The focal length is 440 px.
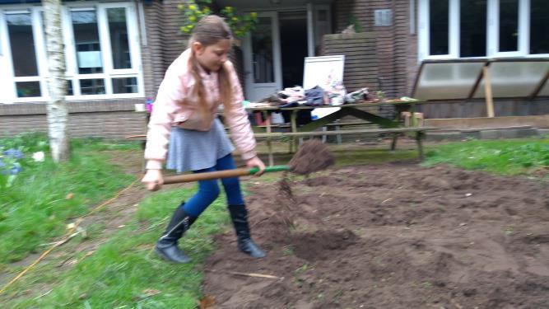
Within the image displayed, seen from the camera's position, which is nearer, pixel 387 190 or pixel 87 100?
pixel 387 190

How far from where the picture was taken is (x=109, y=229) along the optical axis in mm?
3949

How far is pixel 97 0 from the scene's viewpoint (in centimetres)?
896

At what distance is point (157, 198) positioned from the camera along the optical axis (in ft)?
15.0

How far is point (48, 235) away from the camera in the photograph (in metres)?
3.80

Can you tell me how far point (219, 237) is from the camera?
11.3 ft

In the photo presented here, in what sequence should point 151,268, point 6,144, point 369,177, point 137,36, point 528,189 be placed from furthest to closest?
point 137,36
point 6,144
point 369,177
point 528,189
point 151,268

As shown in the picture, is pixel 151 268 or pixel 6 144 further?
pixel 6 144

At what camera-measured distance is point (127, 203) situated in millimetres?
4797

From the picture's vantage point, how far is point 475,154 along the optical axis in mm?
6035

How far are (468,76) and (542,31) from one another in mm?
2115

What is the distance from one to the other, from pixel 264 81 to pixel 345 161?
16.3 ft

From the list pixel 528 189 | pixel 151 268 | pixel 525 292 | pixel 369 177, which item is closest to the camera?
pixel 525 292

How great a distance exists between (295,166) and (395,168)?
9.46ft

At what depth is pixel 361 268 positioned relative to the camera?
2.75 meters

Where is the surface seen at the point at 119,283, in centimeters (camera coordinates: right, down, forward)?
(-93, 77, 263)

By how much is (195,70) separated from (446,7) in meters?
7.85

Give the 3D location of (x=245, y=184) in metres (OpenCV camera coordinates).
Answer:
(-0.34, 0.36, 5.20)

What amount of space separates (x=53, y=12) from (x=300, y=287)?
5.00 m

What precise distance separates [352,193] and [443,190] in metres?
0.94

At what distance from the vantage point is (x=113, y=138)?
9.08 m

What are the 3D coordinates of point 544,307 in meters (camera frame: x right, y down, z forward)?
(1.38, 0.79, 2.25)

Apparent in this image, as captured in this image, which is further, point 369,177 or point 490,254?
point 369,177
